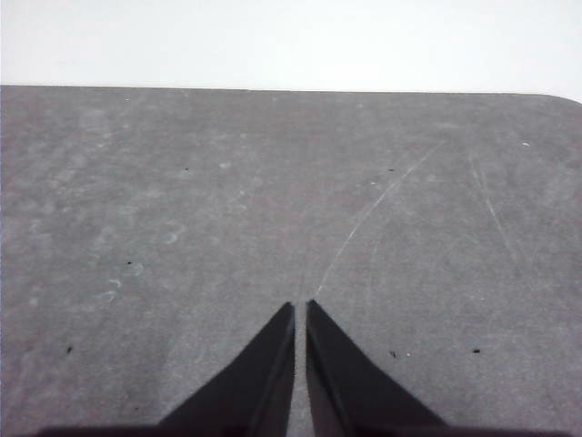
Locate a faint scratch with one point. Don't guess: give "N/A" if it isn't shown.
x=377, y=201
